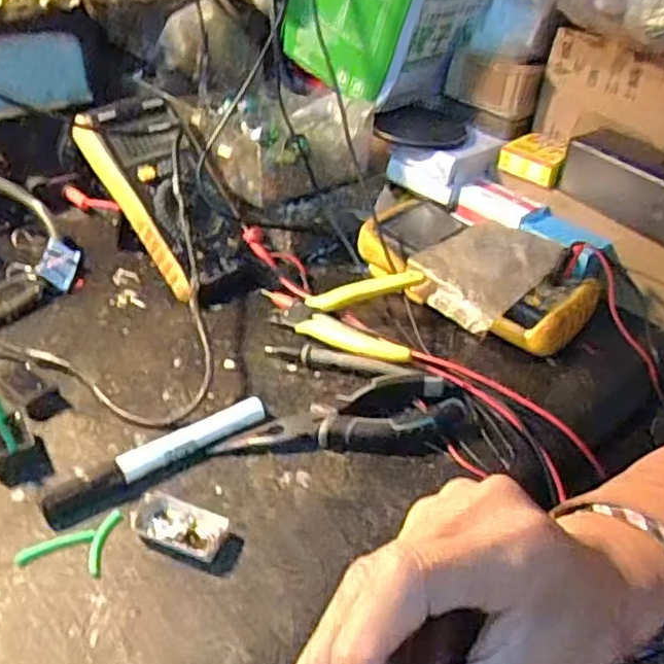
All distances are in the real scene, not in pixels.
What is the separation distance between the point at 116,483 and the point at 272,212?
0.285 meters

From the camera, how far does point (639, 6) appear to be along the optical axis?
0.416 m

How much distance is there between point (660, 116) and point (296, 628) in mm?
483

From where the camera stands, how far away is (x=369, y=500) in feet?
1.331

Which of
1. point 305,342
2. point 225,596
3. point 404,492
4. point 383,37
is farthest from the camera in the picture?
point 383,37

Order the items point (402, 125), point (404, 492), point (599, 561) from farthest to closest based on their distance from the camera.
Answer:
point (402, 125), point (404, 492), point (599, 561)

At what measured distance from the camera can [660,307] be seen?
1.859 feet

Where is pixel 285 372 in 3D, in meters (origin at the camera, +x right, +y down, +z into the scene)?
(-0.033, 0.029, 0.497)

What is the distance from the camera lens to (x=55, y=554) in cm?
36.4

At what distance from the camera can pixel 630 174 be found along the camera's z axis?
0.528 m

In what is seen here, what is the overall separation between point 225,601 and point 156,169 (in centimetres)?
34.7

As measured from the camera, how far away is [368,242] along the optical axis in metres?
0.574

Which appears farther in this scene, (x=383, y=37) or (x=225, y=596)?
(x=383, y=37)

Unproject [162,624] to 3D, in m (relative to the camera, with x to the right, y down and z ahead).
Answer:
(-0.081, 0.140, 0.338)

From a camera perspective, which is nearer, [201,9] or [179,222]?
[179,222]

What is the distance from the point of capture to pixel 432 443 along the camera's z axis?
1.453ft

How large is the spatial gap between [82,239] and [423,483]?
396mm

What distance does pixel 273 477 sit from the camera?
417 millimetres

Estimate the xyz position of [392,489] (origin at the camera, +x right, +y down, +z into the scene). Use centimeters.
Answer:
(3.6, 9.4, 41.5)

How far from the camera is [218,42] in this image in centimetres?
64.6

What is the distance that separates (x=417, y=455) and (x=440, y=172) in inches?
11.44

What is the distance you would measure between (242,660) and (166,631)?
0.040 m

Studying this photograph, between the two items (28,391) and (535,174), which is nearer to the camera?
(28,391)
